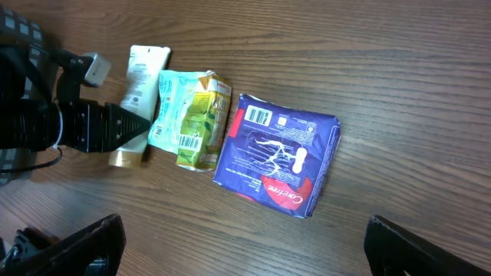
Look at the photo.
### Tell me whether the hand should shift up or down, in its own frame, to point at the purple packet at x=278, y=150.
Move down.

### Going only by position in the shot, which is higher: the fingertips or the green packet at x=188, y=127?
The green packet at x=188, y=127 is higher in the shot.

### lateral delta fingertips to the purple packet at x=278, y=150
It's 4.0 cm to the right.

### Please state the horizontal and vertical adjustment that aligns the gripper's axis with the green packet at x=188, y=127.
The gripper should go 7.7 cm to the left and 6.0 cm down.

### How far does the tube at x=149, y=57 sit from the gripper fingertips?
Around 40.1 cm to the tube at x=149, y=57.

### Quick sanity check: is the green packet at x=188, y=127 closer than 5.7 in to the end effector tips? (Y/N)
N

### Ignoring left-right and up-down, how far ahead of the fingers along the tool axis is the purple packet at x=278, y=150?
Something like 18.4 cm.

